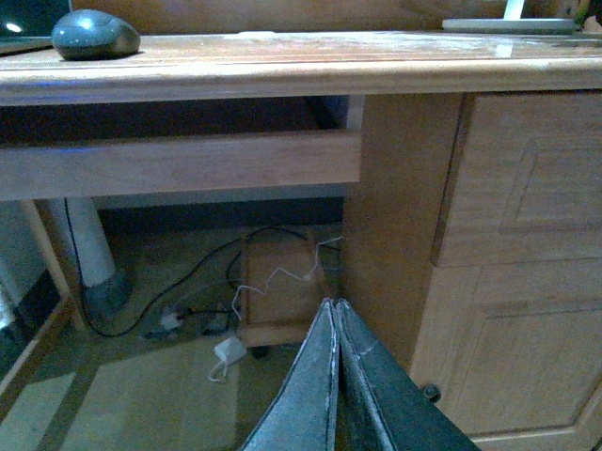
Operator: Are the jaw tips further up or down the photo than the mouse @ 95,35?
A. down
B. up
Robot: A.
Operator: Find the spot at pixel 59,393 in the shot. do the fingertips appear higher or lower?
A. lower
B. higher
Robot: B.
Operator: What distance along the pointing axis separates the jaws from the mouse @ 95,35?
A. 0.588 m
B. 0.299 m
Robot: B.
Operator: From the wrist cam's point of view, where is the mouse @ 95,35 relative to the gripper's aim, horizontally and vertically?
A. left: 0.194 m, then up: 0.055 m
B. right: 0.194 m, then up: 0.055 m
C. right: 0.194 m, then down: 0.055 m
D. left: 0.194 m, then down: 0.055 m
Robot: A.
